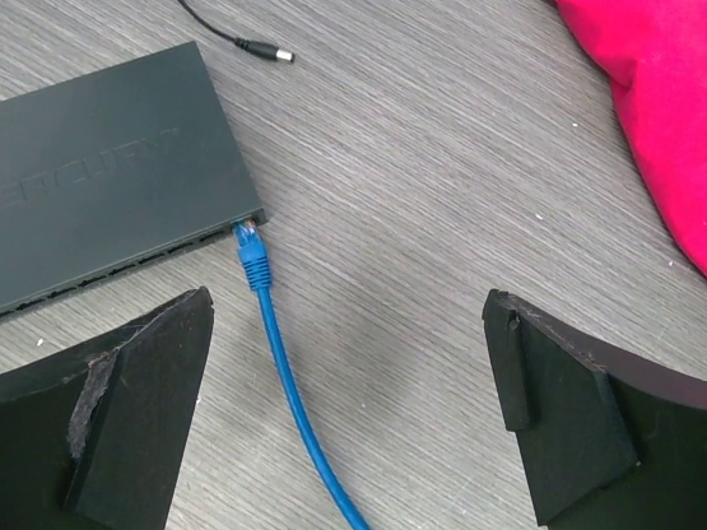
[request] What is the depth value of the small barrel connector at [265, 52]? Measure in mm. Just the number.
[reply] 281
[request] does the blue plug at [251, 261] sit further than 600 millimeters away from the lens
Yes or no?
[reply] No.
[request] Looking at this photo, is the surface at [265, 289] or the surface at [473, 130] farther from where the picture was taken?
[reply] surface at [473, 130]
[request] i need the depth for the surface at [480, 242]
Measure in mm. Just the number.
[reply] 271
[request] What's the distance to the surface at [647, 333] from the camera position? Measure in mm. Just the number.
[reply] 268
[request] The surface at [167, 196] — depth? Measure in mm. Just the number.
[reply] 237
